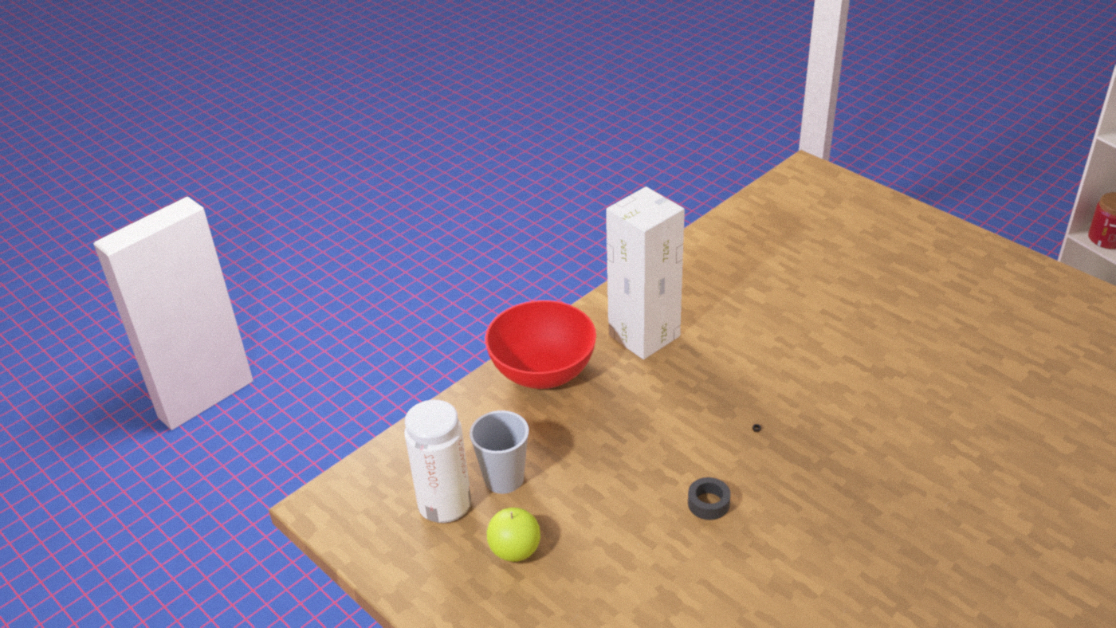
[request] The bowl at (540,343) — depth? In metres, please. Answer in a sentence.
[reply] Looking through the camera, the bowl at (540,343) is about 1.58 metres away.
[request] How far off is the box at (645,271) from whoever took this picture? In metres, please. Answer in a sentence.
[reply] The estimated depth of the box at (645,271) from the camera is 1.46 metres.
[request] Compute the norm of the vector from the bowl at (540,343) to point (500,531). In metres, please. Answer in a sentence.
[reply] The real-world distance between the bowl at (540,343) and point (500,531) is approximately 0.36 metres.
